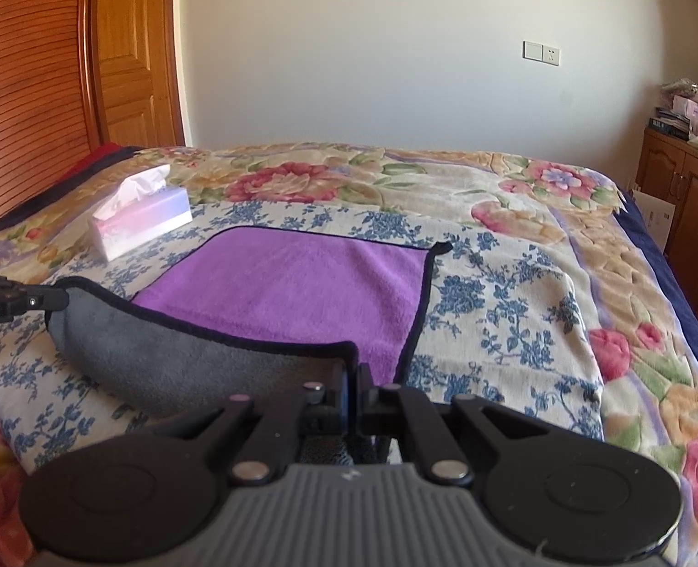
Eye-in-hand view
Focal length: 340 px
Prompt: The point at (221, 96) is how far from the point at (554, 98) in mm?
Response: 1542 millimeters

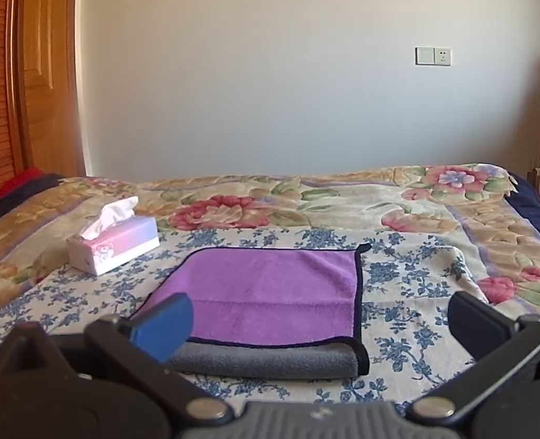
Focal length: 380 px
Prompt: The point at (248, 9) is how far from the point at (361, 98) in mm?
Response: 641 millimeters

